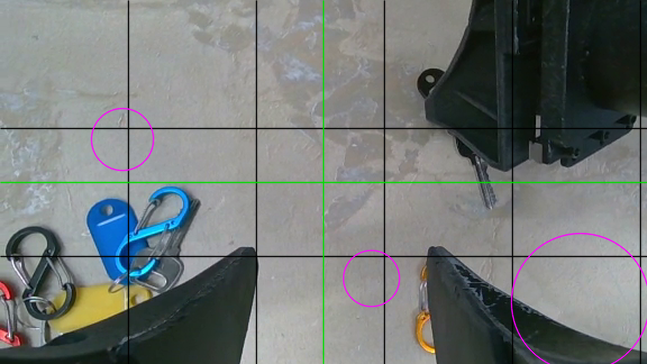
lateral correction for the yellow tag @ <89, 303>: Left: 5 in
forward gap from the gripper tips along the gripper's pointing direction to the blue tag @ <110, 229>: 2 in
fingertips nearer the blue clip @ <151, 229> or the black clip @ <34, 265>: The blue clip
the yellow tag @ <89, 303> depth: 9 in
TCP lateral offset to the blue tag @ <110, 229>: Left: 5 in
